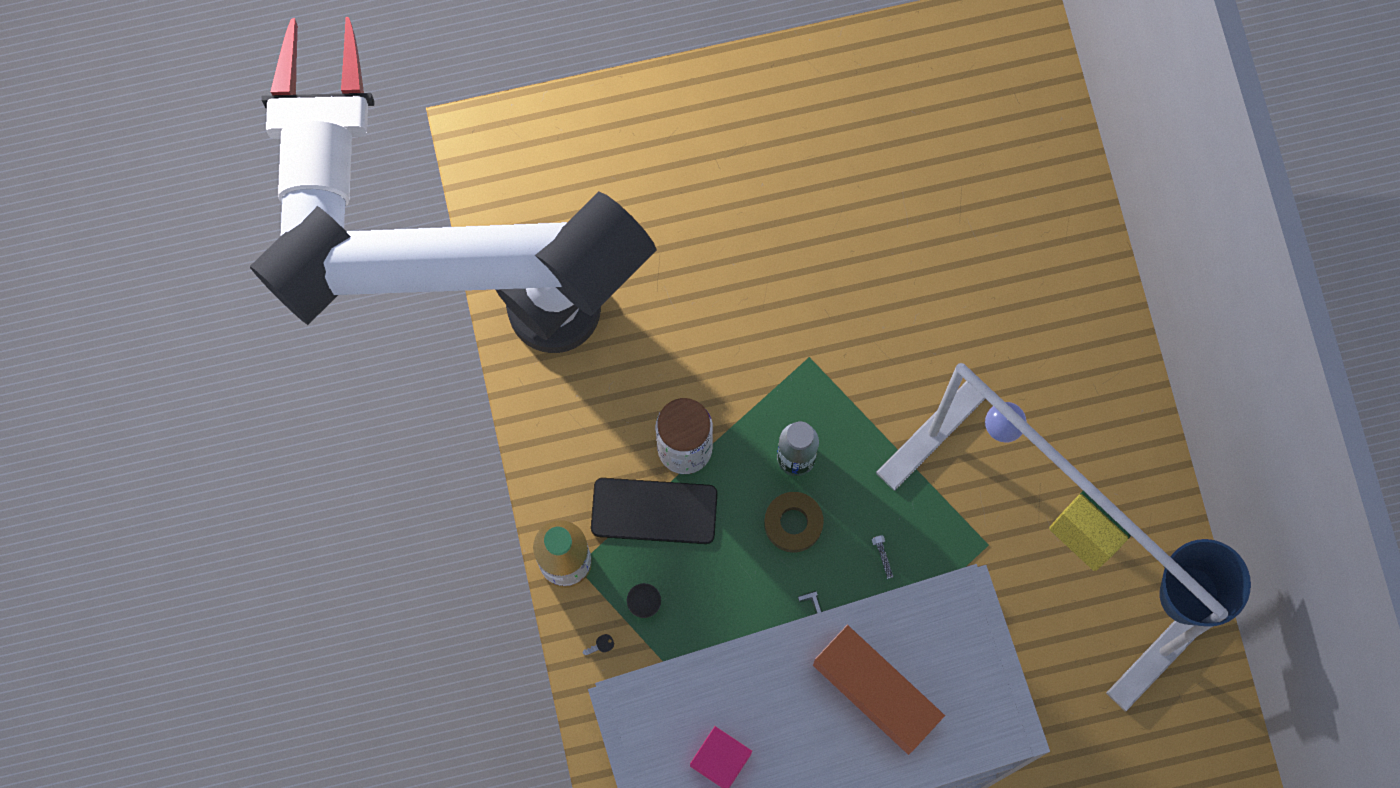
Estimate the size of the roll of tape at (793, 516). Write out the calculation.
Real size ≈ 6.8 cm
Endpoints: (793, 492), (793, 551)
Apparent size = 551 - 492 = 59 px
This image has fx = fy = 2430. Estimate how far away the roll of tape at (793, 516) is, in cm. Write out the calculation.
Depth = focal length · real size / apparent size = 2430 · 6.8 / 59 = 280.1 cm
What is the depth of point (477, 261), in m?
2.41
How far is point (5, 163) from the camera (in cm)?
389.0
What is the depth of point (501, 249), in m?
2.40
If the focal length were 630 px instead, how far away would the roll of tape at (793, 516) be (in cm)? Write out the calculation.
Depth = focal length · real size / apparent size = 630 · 6.8 / 59 = 72.6 cm
